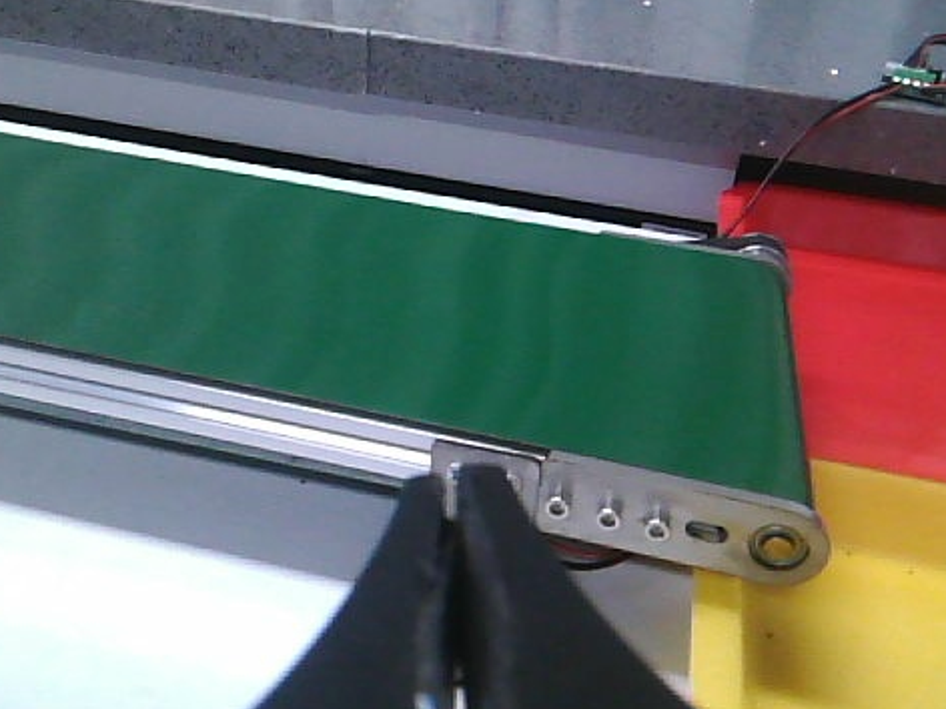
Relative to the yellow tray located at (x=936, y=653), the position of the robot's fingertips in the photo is higher.
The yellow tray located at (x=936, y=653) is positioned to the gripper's right.
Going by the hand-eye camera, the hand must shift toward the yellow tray down.
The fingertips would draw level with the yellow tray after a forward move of 16.2 cm.
